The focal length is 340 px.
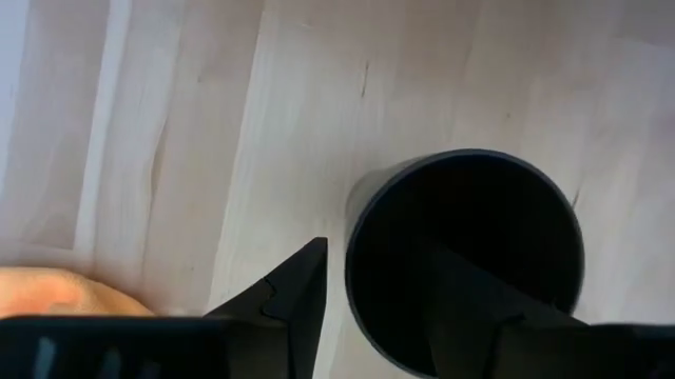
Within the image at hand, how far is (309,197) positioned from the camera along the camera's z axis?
236mm

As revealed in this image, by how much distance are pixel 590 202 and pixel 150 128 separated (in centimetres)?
31.3

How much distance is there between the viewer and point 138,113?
225mm

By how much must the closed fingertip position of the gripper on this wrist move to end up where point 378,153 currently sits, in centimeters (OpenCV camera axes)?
(1.6, -4.7, 12.6)

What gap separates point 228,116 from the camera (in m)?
0.229

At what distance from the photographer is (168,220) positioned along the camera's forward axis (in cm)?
23.3

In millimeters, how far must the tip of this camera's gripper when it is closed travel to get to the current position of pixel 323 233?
132

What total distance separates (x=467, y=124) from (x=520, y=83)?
1.82 inches

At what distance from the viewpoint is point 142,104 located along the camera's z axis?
0.739 ft

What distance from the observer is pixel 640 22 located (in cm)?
23.5

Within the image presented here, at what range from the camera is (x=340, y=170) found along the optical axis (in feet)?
0.772

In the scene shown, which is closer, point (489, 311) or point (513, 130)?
point (489, 311)

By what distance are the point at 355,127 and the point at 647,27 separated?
0.214 metres

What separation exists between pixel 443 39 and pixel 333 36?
0.244 ft

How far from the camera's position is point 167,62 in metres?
0.224

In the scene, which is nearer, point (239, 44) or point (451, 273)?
point (451, 273)

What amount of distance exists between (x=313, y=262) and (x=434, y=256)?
0.031m

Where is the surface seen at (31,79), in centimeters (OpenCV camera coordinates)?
(-20.1, -7.4, 22.0)

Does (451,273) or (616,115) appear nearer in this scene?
(451,273)

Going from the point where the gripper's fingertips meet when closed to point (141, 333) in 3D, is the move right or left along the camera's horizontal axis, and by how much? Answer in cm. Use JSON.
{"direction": "left", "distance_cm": 3.0}

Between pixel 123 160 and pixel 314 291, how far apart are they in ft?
0.691

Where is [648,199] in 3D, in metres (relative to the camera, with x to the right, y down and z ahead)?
(0.226, 0.004, 0.248)

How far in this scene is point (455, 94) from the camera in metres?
0.234

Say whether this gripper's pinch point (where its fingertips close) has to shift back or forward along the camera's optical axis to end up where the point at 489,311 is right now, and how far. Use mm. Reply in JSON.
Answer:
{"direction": "back", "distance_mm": 49}

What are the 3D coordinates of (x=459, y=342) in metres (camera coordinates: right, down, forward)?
(0.025, 0.032, 0.072)
